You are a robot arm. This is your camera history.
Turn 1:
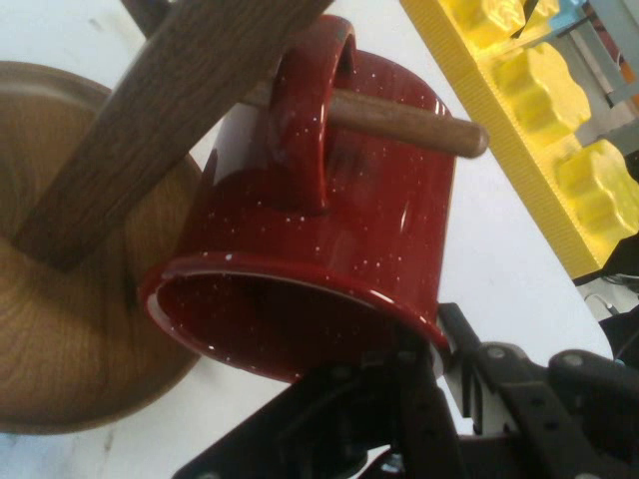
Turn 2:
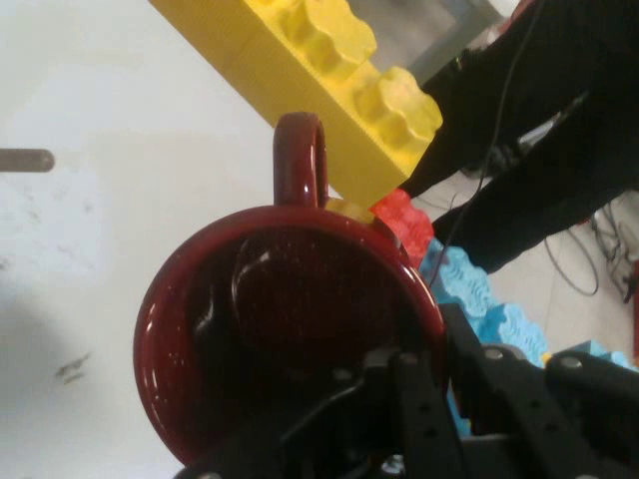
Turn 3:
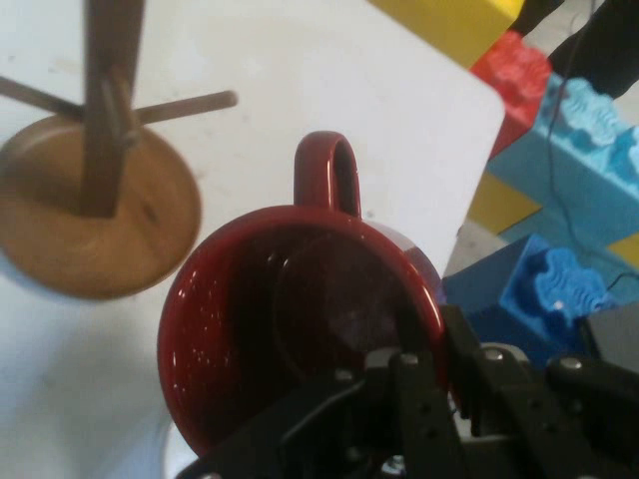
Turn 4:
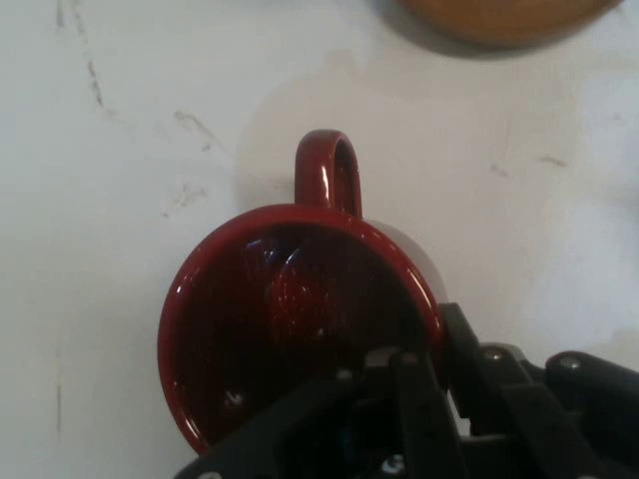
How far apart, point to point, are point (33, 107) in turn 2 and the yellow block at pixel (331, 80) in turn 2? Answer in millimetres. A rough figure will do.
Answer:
491 millimeters.
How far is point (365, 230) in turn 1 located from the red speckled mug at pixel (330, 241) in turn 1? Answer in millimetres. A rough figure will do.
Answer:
10 millimeters.
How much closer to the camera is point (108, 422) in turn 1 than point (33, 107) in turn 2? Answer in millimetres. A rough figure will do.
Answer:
224 millimeters.
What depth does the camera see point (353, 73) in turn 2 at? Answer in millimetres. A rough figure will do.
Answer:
869 millimeters.
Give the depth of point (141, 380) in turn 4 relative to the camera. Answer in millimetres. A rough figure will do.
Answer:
316 millimeters.
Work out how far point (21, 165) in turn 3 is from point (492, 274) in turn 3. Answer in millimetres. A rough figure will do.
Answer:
763 millimeters.
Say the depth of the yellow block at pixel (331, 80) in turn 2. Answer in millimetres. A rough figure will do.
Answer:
862 millimeters.
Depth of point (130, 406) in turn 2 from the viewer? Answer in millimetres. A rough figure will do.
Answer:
391 millimeters.
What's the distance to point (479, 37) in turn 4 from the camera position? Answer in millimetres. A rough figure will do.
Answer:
290 millimeters.
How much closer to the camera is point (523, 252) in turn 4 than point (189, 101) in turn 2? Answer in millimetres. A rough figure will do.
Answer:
260 millimeters.
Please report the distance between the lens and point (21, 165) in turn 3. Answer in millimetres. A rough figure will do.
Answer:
430 millimeters.
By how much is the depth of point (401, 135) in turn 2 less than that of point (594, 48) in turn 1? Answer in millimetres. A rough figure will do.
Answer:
1516 millimeters.
